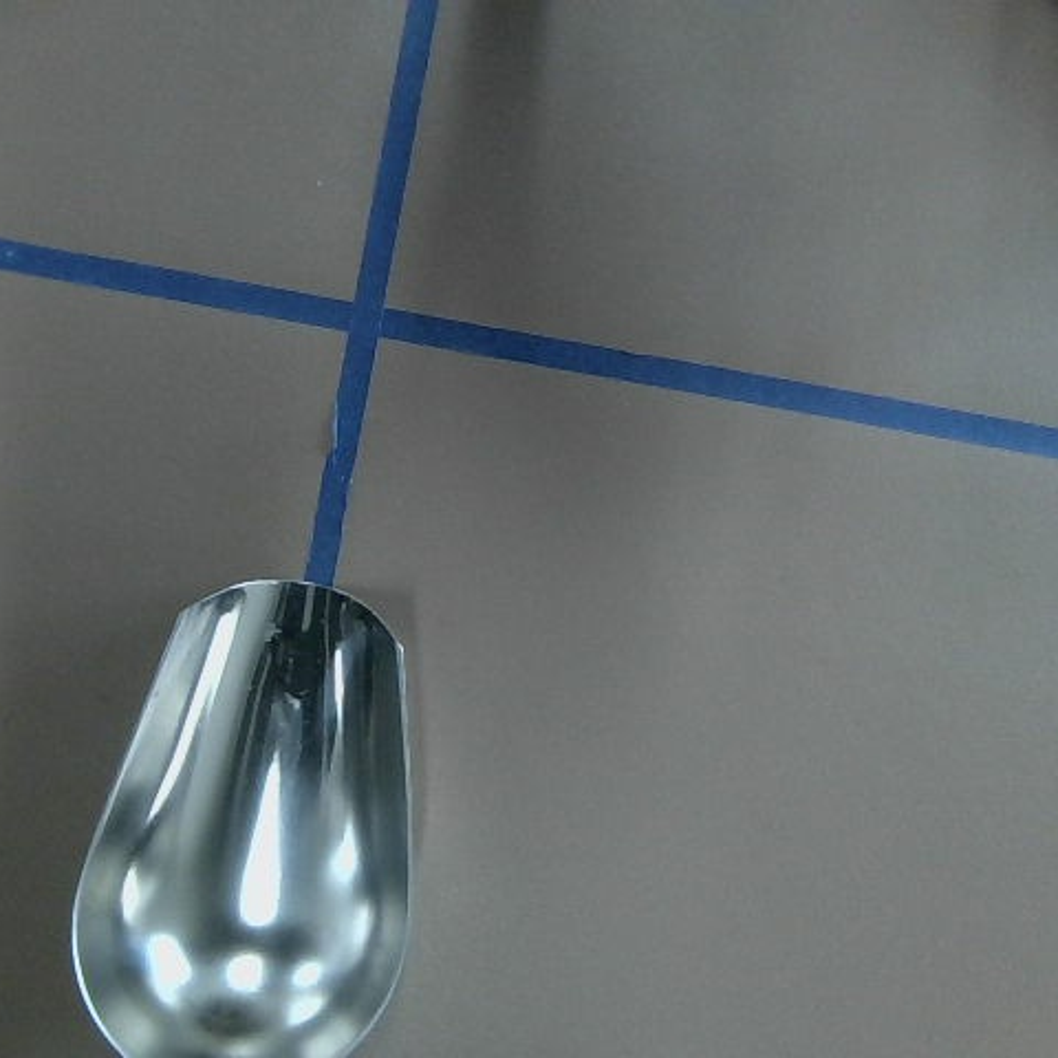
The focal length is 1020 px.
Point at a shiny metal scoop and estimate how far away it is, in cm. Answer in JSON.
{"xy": [241, 924], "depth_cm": 30.4}
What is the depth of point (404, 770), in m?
0.324
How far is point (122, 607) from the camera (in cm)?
33.5
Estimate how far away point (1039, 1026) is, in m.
0.344
